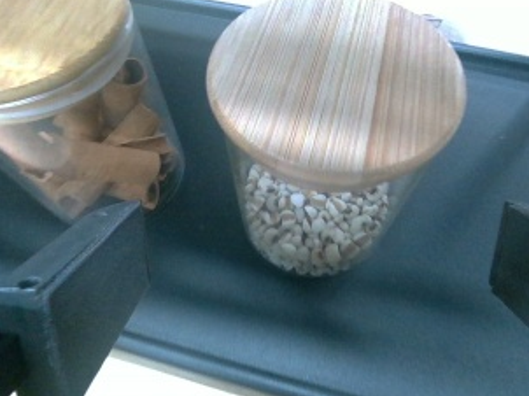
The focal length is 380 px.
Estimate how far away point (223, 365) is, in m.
0.14
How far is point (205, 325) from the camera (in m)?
0.15
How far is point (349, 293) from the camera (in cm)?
15.6
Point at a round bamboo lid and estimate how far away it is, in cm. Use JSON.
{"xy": [335, 81], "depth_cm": 9.7}
